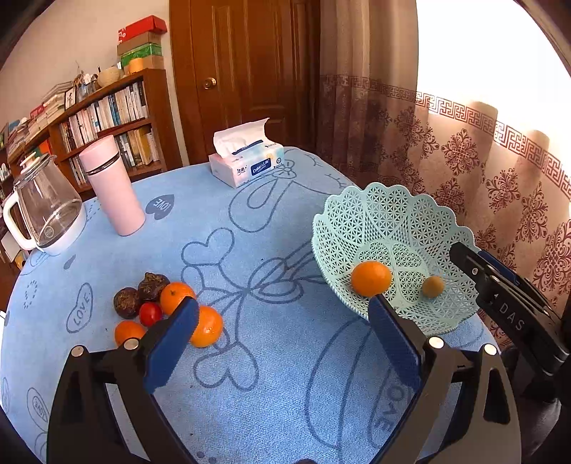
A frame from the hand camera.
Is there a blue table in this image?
Yes
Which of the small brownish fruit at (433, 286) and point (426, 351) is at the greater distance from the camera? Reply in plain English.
It's the small brownish fruit at (433, 286).
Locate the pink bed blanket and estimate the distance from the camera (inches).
I don't see the pink bed blanket anywhere in the frame.
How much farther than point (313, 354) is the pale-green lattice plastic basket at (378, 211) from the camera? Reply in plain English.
Approximately 4.3 inches.
